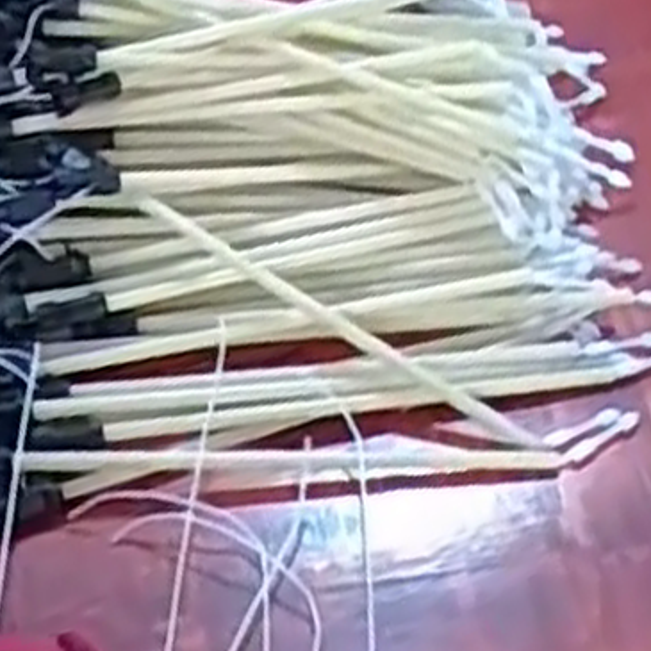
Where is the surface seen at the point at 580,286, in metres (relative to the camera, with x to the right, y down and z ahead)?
(0.093, -0.014, 0.505)

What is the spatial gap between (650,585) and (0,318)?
0.232 metres

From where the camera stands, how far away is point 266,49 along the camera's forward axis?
0.510 metres

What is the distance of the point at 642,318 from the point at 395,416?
0.337 feet

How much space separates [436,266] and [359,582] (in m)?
0.125

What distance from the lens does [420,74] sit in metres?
0.512

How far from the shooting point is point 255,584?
433mm

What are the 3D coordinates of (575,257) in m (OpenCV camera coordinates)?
(0.092, -0.025, 0.508)

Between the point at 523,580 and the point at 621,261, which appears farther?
the point at 621,261

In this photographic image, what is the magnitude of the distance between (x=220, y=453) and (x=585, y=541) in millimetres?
121

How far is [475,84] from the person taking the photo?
0.513 meters

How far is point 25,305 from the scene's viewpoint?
48.2 cm

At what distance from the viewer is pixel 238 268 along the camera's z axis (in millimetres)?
500

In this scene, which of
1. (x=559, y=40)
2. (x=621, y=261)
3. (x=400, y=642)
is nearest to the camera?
(x=400, y=642)

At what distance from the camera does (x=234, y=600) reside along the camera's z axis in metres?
0.431

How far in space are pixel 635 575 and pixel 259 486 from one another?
122mm

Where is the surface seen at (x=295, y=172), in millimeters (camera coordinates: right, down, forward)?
(-11, -58, 516)

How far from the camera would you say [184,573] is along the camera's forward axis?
0.434 metres

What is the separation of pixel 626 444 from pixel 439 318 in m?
0.079

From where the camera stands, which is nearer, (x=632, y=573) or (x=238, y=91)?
(x=632, y=573)

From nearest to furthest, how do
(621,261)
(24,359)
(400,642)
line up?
1. (400,642)
2. (24,359)
3. (621,261)

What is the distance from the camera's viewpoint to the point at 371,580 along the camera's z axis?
1.420ft
